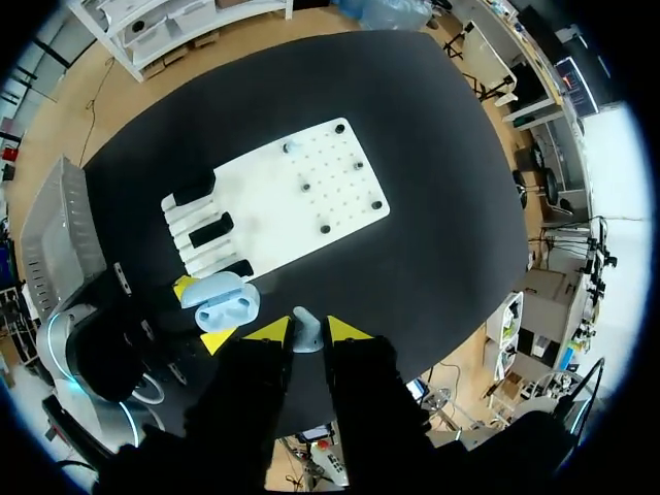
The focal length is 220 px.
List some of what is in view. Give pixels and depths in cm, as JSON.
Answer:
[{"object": "earbud", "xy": [305, 330], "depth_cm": 10.0}]

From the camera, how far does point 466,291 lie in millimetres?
339

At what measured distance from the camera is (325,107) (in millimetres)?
286

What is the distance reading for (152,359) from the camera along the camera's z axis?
0.433 feet

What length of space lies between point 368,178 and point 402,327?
0.795 feet

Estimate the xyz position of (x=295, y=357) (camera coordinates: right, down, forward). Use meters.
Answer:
(-0.033, 0.178, 0.299)

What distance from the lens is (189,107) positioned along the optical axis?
25.7cm

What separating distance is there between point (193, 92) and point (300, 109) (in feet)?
0.62

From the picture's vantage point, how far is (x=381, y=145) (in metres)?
0.30

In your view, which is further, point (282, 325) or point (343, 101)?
point (343, 101)

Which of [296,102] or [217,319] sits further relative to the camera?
[296,102]

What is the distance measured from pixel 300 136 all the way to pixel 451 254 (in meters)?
0.31

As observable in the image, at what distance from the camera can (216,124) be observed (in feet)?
0.87

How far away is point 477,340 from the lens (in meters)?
1.13

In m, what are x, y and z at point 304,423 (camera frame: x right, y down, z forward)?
(-0.023, 0.346, 0.305)

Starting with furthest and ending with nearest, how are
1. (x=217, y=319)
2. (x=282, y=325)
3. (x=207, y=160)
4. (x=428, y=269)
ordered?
1. (x=428, y=269)
2. (x=207, y=160)
3. (x=217, y=319)
4. (x=282, y=325)

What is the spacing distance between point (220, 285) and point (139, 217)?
256 mm

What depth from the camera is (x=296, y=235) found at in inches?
11.19
